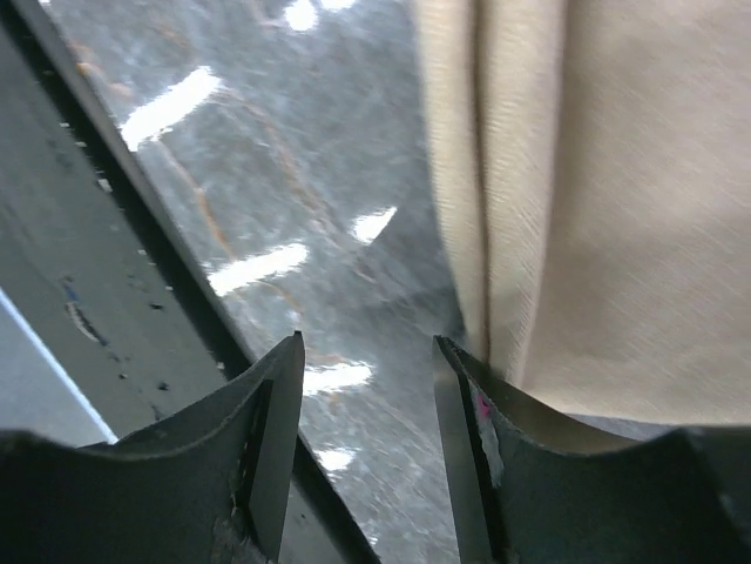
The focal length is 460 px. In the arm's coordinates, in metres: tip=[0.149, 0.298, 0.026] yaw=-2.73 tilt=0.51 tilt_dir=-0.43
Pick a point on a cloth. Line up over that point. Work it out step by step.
Cloth: pixel (588, 122)
Spot straight below the gripper: (384, 320)
Offset right in the picture ~ 0.053 m
Offset up in the picture ~ 0.069 m
Picture right, in the arm's axes = (cos(yaw), sin(yaw)) = (cos(-2.73), sin(-2.73)) = (-0.916, -0.400)
Picture up, in the arm's axes = (-sin(yaw), cos(yaw)) = (0.400, -0.916)
Move = offset right * picture right + offset up * picture up = 0.053 * (-0.916, -0.400) + 0.069 * (0.400, -0.916) = (-0.021, -0.084) m
New position = tip + move = (0.149, 0.298) + (-0.021, -0.084) = (0.128, 0.214) m
Length of the move = sqrt((-0.021)**2 + (-0.084)**2) = 0.087 m
Lined up before moving (within 0.02 m)? 0.087 >= 0.02, so no
